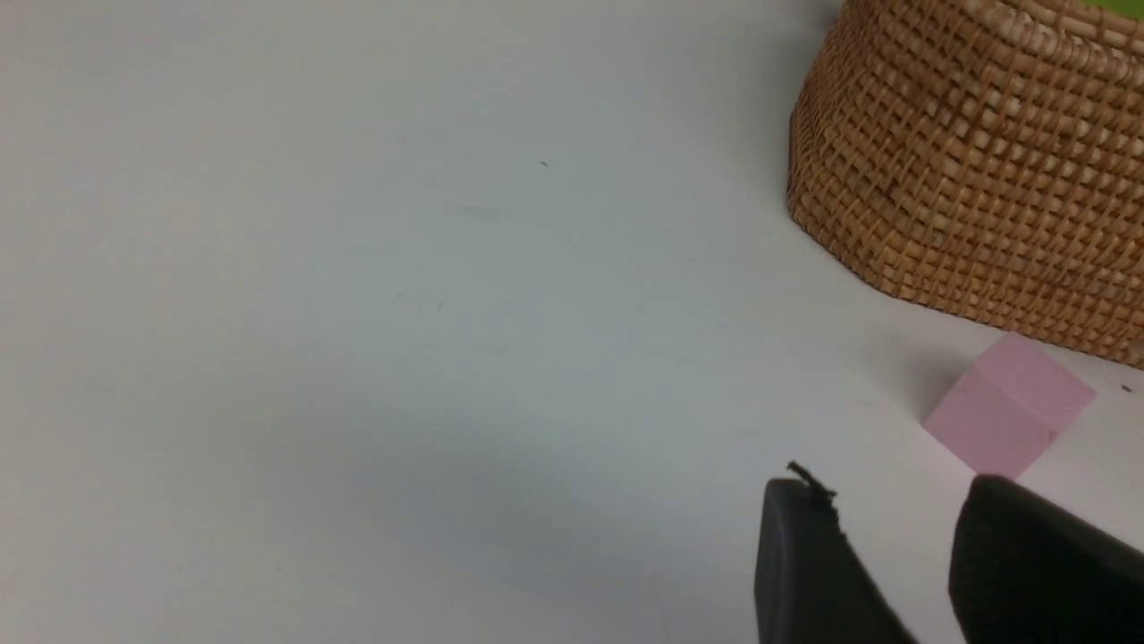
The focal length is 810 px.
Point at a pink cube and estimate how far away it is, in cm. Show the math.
Position in the image: (1008, 415)
Opposite edges: (963, 461), (1053, 358)
Size in the image = √((1053 − 963)² + (461 − 358)²) = 137 px
Real size ≈ 4.8 cm
Depth = focal length × real size ÷ size in the image = 810 × 4.8 ÷ 137 = 28.4 cm
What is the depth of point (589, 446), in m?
0.261
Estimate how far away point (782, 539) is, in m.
0.099
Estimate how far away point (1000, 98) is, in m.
0.294
